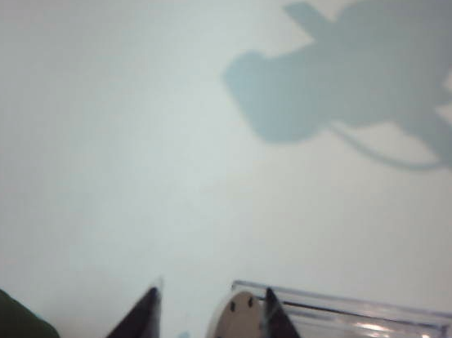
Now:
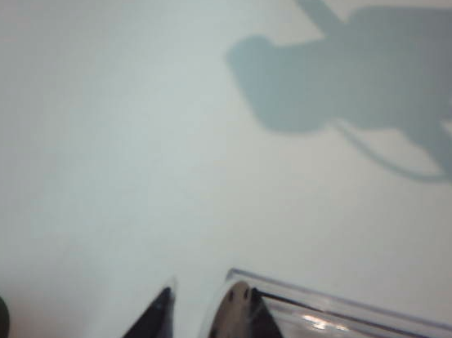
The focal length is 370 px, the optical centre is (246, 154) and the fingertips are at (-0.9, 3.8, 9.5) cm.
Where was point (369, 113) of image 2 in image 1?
[363, 110]
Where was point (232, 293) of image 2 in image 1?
[233, 303]
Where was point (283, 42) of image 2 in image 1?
[276, 52]
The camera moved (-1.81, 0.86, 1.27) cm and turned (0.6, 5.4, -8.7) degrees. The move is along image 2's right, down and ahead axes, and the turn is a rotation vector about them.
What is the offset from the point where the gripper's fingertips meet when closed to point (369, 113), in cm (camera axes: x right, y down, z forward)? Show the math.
In image 1: (363, 110)
Lens distortion: small
Corrected for the turn = (363, 110) rotated by (-0.6, -5.4, 8.7) degrees = (331, 130)
Disparity in x = 331 - 369 = -38 px
Pixels from centre = 331 - 246 = 85 px
Depth = (focal length × move right - pixels from centre × move ahead) / disparity = (370 × (-1.81) - 85 × 1.27) / (-38) = (-669.7 - 107.95) / (-38) = -777.65 / (-38) = 20.5 cm
Right of the camera = (x - centre x) × depth / focal length = (369 - 246) × 20.5 / 370 = 6.8 cm
Down from the camera = (y - centre y) × depth / focal length = (113 - 154) × 20.5 / 370 = -2.3 cm
Offset = (right, down, depth) - fingertips = (6.8, -2.3, 20.5) - (-0.9, 3.8, 9.5) = (7.7, -6.1, 11.0) cm
Between the fingers? no
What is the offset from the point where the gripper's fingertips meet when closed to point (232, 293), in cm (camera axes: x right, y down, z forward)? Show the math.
In image 1: (233, 303)
Lens distortion: small
Corrected for the turn = (233, 303) rotated by (-0.6, -5.4, 8.7) degrees = (175, 303)
Disparity in x = 175 - 232 = -57 px
Pixels from centre = 175 - 246 = -71 px
Depth = (focal length × move right - pixels from centre × move ahead) / disparity = (370 × (-1.81) - (-71) × 1.27) / (-57) = (-669.7 - (-90.17)) / (-57) = -579.53 / (-57) = 10.2 cm
Right of the camera = (x - centre x) × depth / focal length = (232 - 246) × 10.2 / 370 = -0.4 cm
Down from the camera = (y - centre y) × depth / focal length = (293 - 154) × 10.2 / 370 = 3.8 cm
Offset = (right, down, depth) - fingertips = (-0.4, 3.8, 10.2) - (-0.9, 3.8, 9.5) = (0.5, 0.0, 0.7) cm
Between the fingers? maybe
